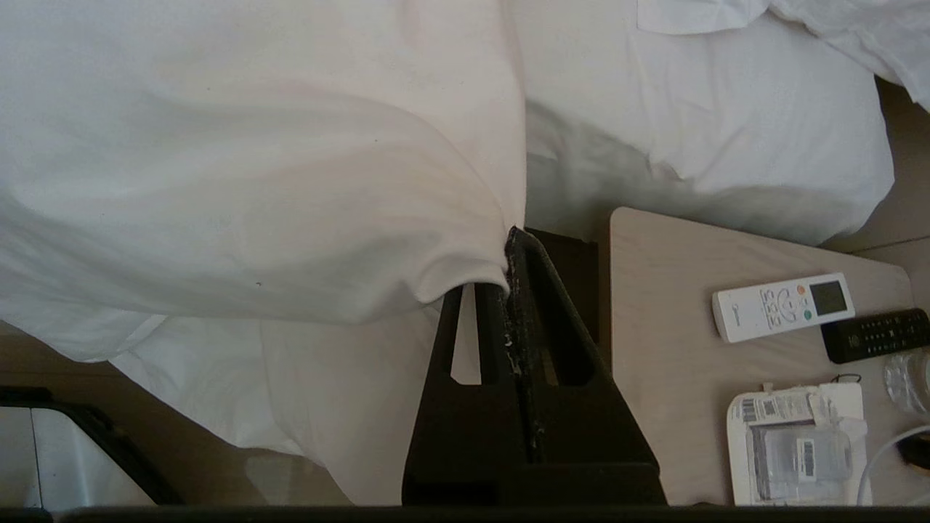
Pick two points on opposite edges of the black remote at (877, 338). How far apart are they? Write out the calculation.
Actual size ≈ 4.3 cm
Endpoints: (873, 315), (881, 354)
Apparent size = √((881 − 873)² + (354 − 315)²) = 40 px
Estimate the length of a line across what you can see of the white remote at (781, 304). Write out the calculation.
Actual size ≈ 5.0 cm
Endpoints: (777, 282), (787, 331)
Apparent size = √((787 − 777)² + (331 − 282)²) = 50 px
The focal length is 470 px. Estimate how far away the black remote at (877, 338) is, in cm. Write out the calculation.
Distance from the camera = focal length × actual size / apparent size = 470 × 4.3 / 40 = 50.5 cm
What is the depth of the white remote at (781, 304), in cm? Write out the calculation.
Distance from the camera = focal length × actual size / apparent size = 470 × 5.0 / 50 = 47.0 cm
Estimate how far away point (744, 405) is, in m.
0.428
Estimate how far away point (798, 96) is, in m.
0.468
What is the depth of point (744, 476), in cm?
41.4
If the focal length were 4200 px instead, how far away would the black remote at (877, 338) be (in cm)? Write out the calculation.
Distance from the camera = focal length × actual size / apparent size = 4200 × 4.3 / 40 = 451.5 cm
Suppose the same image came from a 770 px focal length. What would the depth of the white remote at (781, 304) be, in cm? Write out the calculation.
Distance from the camera = focal length × actual size / apparent size = 770 × 5.0 / 50 = 77.0 cm
